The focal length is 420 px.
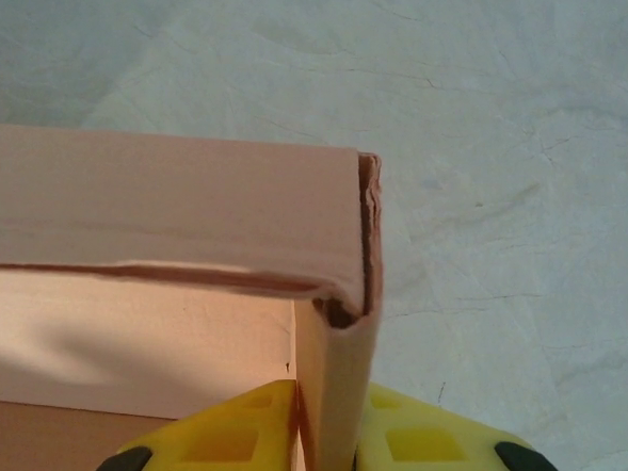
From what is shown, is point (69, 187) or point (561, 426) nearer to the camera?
point (69, 187)

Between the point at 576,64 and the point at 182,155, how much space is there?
30.2 cm

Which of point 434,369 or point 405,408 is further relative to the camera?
point 434,369

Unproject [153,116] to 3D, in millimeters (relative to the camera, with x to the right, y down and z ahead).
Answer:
(-82, -61, 214)

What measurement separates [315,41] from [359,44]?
0.087ft

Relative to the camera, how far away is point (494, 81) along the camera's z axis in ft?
0.857

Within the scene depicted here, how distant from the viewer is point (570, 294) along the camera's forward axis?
0.888 ft

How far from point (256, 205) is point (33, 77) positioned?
0.671ft

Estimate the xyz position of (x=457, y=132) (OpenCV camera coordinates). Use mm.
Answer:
(87, -62, 254)

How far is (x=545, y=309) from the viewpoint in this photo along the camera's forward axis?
0.266m

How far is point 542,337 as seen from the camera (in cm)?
26.5

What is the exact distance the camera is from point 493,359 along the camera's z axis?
0.256 meters

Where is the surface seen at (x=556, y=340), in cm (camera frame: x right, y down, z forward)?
(15.6, 6.8, 26.7)

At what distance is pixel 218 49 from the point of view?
0.730ft

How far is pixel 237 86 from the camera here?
22.4 centimetres

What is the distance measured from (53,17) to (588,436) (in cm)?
39.6

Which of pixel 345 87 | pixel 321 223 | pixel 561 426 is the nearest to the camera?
pixel 321 223

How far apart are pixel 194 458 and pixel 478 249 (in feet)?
0.742

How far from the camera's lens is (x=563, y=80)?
274mm

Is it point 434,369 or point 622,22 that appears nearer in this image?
point 434,369

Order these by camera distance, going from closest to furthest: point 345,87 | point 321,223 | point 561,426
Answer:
point 321,223 → point 345,87 → point 561,426

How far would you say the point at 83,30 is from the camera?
208mm

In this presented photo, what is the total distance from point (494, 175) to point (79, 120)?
9.22 inches
